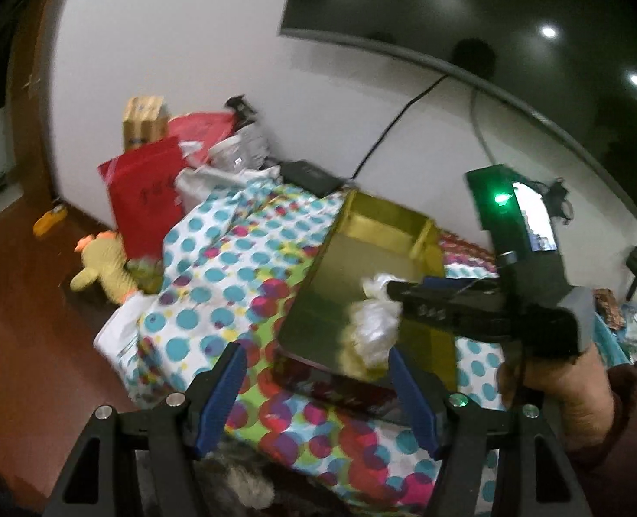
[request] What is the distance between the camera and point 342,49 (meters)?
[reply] ~0.414 m
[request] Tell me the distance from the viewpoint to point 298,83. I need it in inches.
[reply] ~19.0 in
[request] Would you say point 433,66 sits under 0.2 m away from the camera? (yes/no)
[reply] no
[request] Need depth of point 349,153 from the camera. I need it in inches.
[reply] ~21.2 in
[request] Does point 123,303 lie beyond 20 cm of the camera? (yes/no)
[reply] yes
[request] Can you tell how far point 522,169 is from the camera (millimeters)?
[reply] ~409 mm
